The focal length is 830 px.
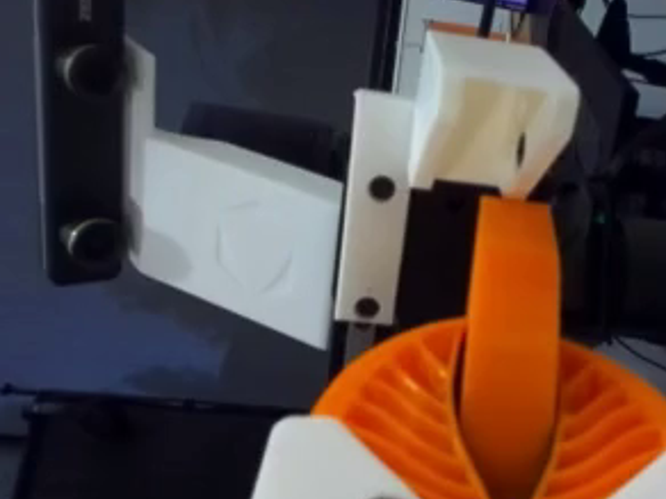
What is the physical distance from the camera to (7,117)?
231.5cm

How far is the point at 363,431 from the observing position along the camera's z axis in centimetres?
13.4

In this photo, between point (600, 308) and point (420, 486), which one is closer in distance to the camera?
point (420, 486)

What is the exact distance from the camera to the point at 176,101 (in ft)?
8.040

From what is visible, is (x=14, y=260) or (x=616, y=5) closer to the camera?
(x=616, y=5)

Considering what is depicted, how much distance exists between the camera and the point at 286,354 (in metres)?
2.041

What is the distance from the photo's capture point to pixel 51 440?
5.624 feet

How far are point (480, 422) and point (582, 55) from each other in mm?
778

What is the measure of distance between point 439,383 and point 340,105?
2.311 meters

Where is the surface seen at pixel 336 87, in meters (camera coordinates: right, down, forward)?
(0.018, -0.459, 2.437)

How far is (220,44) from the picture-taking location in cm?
250.8

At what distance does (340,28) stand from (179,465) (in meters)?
1.391

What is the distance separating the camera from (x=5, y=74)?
2.363 m

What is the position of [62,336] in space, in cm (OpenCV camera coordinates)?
(-61.8, 20.7, 208.9)

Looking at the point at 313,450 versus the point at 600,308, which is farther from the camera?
the point at 600,308

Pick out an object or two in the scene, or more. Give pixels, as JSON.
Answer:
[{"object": "wedge", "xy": [509, 270]}]

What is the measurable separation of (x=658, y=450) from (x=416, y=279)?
0.094 m

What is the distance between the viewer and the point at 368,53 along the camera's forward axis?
2.473 metres
